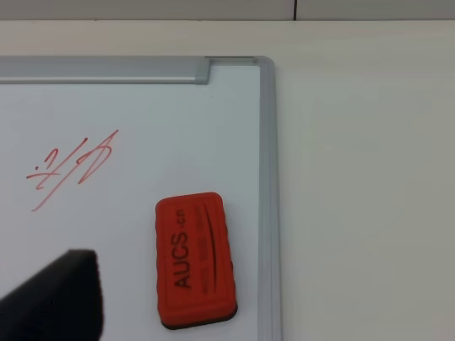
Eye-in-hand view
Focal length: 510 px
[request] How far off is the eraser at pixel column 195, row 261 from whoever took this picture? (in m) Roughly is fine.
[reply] Roughly 0.38 metres
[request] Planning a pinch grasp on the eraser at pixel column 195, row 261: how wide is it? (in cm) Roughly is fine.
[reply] Roughly 5 centimetres
